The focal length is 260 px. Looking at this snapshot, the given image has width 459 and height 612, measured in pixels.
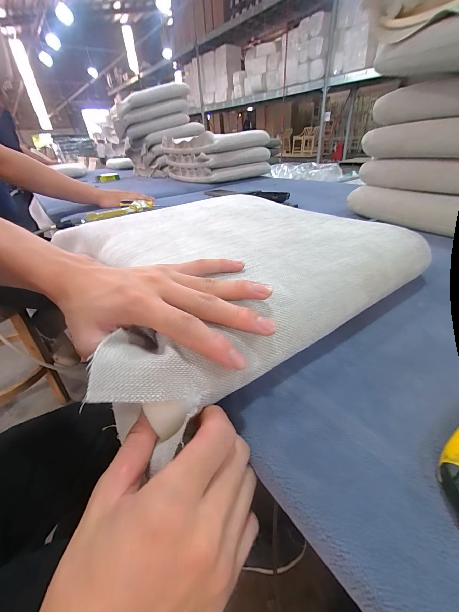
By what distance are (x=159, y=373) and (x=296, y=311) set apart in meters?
0.124

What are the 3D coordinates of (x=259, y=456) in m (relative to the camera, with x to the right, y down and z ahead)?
(0.021, 0.103, 0.177)

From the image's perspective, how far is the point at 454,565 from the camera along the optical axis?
0.413ft

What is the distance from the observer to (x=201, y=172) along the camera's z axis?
1218mm

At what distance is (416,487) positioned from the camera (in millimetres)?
154

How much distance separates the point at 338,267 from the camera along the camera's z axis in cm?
26.6

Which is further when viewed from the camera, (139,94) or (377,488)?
(139,94)

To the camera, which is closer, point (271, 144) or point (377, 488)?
point (377, 488)

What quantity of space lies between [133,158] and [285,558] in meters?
2.196

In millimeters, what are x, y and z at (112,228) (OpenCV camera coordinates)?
(-193, -128, 427)

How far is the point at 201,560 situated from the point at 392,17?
2.594 feet

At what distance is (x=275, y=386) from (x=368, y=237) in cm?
22.6

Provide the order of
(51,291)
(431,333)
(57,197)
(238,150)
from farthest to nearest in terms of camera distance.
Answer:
(238,150) → (57,197) → (431,333) → (51,291)

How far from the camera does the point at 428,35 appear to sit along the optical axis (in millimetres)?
392

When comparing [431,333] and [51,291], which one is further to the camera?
[431,333]

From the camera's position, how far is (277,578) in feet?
2.181

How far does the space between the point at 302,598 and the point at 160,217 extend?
0.932 meters

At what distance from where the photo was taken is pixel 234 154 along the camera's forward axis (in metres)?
1.192

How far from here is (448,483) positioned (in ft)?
0.476

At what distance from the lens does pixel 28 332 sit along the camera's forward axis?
1.017 metres

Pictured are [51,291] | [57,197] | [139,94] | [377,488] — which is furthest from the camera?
[139,94]

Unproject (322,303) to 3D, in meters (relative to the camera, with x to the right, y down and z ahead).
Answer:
(0.084, -0.002, 0.235)

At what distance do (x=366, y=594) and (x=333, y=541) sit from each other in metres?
0.021
